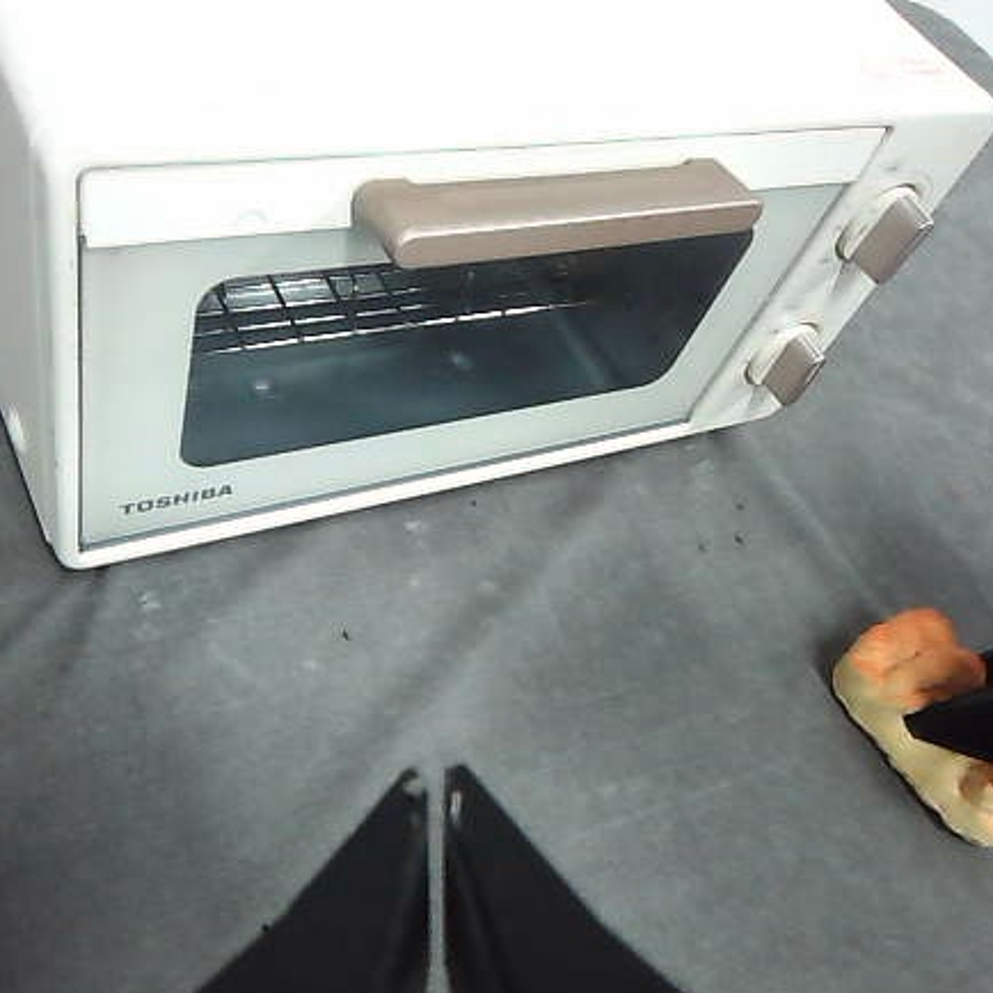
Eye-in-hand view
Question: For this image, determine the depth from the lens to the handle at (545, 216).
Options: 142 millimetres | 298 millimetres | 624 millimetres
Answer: 298 millimetres

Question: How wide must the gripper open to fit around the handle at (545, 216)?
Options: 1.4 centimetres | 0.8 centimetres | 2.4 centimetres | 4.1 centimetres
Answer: 2.4 centimetres

